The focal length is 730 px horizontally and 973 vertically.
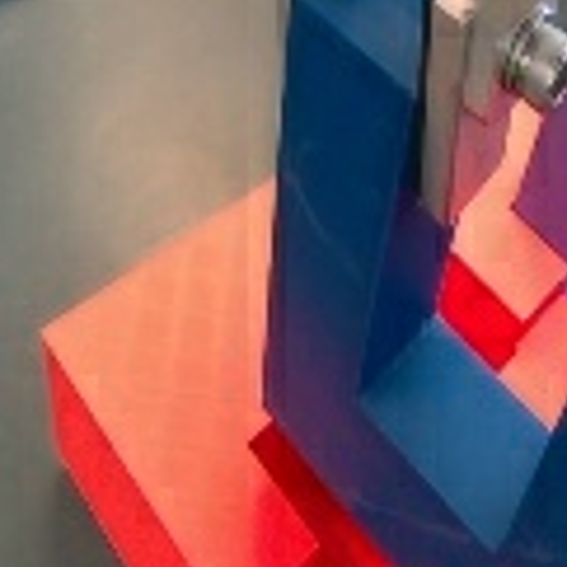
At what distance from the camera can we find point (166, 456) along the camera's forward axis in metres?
0.212

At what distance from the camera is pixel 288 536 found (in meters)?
0.203

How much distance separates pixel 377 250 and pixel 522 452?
2.07 inches

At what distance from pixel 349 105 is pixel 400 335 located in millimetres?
52

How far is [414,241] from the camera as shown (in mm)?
151

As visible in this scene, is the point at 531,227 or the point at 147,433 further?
the point at 531,227

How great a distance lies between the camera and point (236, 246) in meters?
0.258

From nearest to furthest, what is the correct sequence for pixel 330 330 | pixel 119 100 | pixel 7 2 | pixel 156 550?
pixel 330 330, pixel 156 550, pixel 119 100, pixel 7 2

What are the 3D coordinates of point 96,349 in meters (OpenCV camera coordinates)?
(-0.057, 0.015, 0.228)

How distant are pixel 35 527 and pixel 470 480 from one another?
0.520 feet

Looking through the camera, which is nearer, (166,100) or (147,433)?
(147,433)

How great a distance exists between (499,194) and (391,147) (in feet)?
0.568

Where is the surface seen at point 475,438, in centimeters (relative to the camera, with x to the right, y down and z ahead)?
(4.4, 2.7, 16.5)

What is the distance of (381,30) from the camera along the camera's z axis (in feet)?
0.425

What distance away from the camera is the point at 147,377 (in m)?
0.225

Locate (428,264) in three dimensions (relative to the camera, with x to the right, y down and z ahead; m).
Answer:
(0.033, -0.003, 0.162)

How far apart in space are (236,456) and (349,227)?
0.279 feet

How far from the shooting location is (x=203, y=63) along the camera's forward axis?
0.401 m

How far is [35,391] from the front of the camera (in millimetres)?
282

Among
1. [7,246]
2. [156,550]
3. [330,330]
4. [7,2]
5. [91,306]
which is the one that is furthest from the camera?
[7,2]

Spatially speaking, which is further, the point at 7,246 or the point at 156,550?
the point at 7,246

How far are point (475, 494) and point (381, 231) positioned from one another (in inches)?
2.00

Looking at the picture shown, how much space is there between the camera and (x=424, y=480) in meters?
0.161
